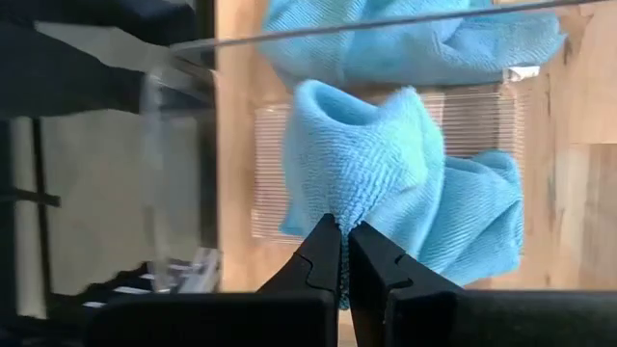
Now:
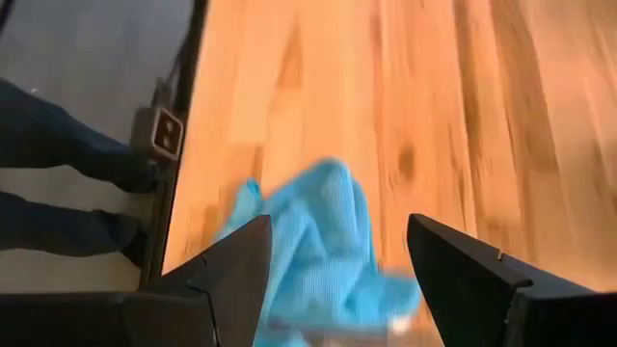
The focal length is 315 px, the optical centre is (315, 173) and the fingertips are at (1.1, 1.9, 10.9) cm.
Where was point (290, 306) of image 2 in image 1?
[375, 47]
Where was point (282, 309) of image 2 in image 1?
[364, 56]
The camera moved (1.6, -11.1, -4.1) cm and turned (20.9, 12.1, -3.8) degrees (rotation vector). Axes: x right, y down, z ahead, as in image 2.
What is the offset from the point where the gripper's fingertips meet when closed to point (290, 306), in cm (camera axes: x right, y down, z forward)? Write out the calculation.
Match in image 1: (375, 47)
Lens distortion: small
With the camera's turn undone = (375, 47) rotated by (-20.9, -12.1, 3.8) degrees = (309, 171)
Parallax in y = 171 − 306 = -135 px
Pixels from centre = 171 − 173 = -2 px
Depth = (focal length × move down − pixels from centre × move ahead) / parallax = (315 × (-11.1) − (-2) × (-4.1)) / (-135) = (-3496.5 − 8.2) / (-135) = -3504.7 / (-135) = 26.0 cm
Right of the camera = (x − centre x) × depth / focal length = (290 − 315) × 26.0 / 315 = -2.1 cm
Down from the camera = (y − centre y) × depth / focal length = (306 − 173) × 26.0 / 315 = 11.0 cm
From the fingertips = (right, down, depth) − fingertips = (-2.1, 11.0, 26.0) − (1.1, 1.9, 10.9) = (-3.2, 9.1, 15.1) cm
Would closing now pinch that exact spot? no
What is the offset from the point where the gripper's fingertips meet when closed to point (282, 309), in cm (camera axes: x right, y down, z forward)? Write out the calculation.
Match in image 1: (364, 56)
Lens distortion: small
With the camera's turn undone = (364, 56) rotated by (-20.9, -12.1, 3.8) degrees = (299, 178)
Parallax in y = 178 − 309 = -131 px
Pixels from centre = 178 − 173 = 5 px
Depth = (focal length × move down − pixels from centre × move ahead) / parallax = (315 × (-11.1) − 5 × (-4.1)) / (-131) = (-3496.5 − (-20.5)) / (-131) = -3476 / (-131) = 26.5 cm
Right of the camera = (x − centre x) × depth / focal length = (282 − 315) × 26.5 / 315 = -2.8 cm
Down from the camera = (y − centre y) × depth / focal length = (309 − 173) × 26.5 / 315 = 11.4 cm
From the fingertips = (right, down, depth) − fingertips = (-2.8, 11.4, 26.5) − (1.1, 1.9, 10.9) = (-3.9, 9.5, 15.6) cm
Would closing now pinch that exact spot? no
